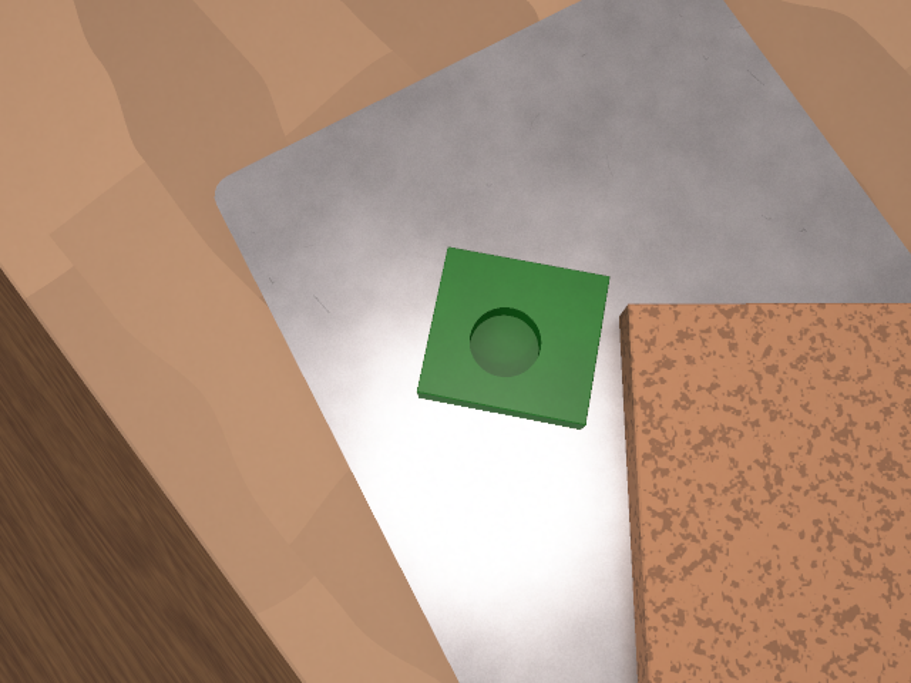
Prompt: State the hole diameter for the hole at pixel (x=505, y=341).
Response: 2.9 cm

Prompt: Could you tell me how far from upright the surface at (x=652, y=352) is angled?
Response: 90°

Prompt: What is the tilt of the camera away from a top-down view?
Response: 13°

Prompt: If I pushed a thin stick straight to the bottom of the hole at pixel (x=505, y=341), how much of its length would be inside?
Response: 1.2 cm

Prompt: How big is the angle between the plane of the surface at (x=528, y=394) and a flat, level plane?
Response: 0°

